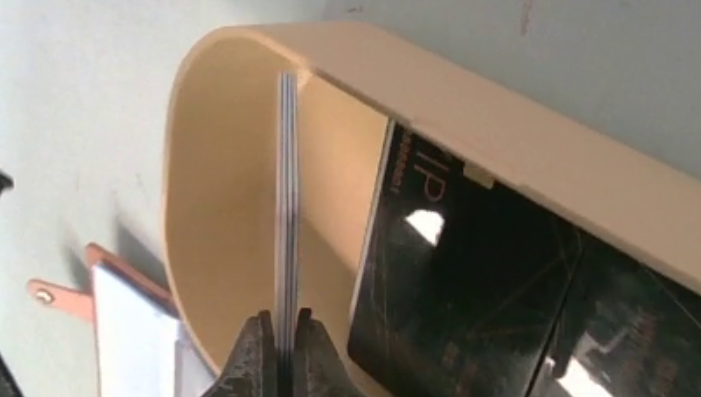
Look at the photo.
Prompt: Range to pixel (666, 16)? Reply in plain English.
Response: Pixel (666, 16) is at a depth of 14.9cm.

Prompt: How far does pixel (322, 28) lie from the point of view of this shot? Reply in plain English.
Response: Pixel (322, 28) has a depth from the camera of 18.2cm.

Prompt: Of pixel (616, 259) and pixel (310, 147), is the latter farther from the camera?
Response: yes

Prompt: Say how far pixel (310, 147) is from pixel (340, 6). Reply in plain English.
Response: The direct distance between pixel (310, 147) and pixel (340, 6) works out to 4.1cm.

Prompt: What distance is pixel (500, 74) from the camera at? Reply in plain English.
Response: Pixel (500, 74) has a depth from the camera of 17.8cm.

Prompt: does pixel (340, 6) sit further than 10cm away from the lens
Response: yes

Prompt: Estimate how far from the lens pixel (247, 102) is. Reply in plain English.
Response: The distance between the camera and pixel (247, 102) comes out to 21.2cm.

